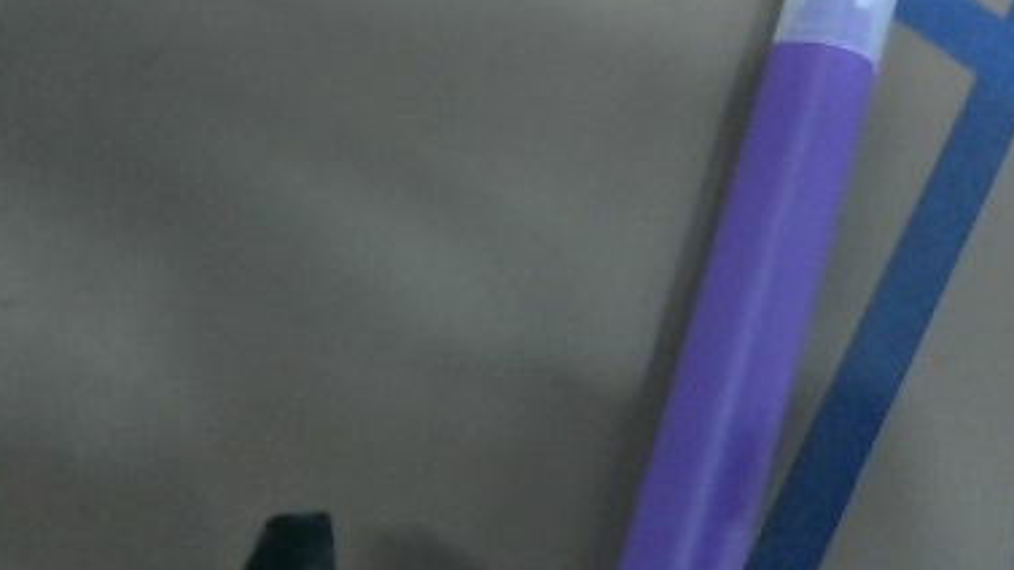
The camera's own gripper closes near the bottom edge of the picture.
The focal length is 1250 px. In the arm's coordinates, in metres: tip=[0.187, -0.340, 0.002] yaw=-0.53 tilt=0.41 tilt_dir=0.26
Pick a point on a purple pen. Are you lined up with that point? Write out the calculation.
Purple pen: at (754, 340)
Where the gripper would land: (662, 544)
Error right in the picture ~ 0.013 m
Error up in the picture ~ 0.026 m
Picture right, in the arm's axes = (cos(yaw), sin(yaw)) = (cos(-0.53), sin(-0.53)) = (0.863, -0.506)
Picture up, in the arm's axes = (-sin(yaw), cos(yaw)) = (0.506, 0.863)
Move = error right * picture right + error up * picture up = 0.013 * (0.863, -0.506) + 0.026 * (0.506, 0.863) = (0.024, 0.016) m
Target = tip + move = (0.187, -0.340) + (0.024, 0.016) = (0.211, -0.324) m
Length of the move = sqrt(0.024**2 + 0.016**2) = 0.029 m
Lined up (within 0.02 m)? 0.029 >= 0.02, so no
